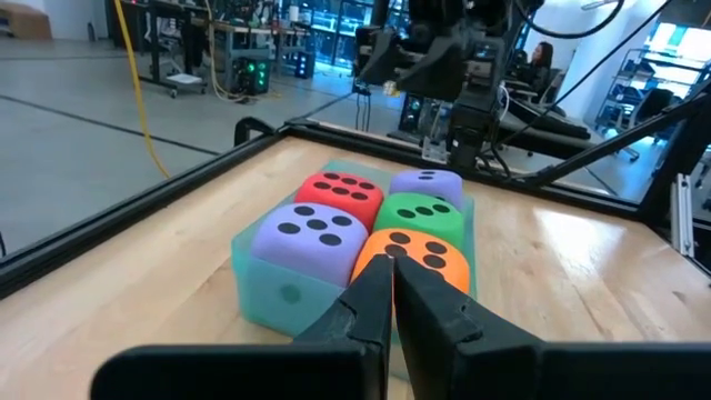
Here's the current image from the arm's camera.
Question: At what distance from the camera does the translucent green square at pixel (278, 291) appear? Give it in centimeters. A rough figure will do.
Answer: 26

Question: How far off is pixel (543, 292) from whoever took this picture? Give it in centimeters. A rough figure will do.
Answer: 41

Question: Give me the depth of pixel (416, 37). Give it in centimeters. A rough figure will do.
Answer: 41

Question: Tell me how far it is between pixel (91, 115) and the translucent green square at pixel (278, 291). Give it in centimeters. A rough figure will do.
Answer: 356

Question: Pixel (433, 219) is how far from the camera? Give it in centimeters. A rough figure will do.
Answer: 33

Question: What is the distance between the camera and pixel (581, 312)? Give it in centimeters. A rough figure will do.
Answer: 39

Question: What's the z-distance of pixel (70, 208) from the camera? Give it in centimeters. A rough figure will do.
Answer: 177

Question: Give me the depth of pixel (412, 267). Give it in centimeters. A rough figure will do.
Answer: 10

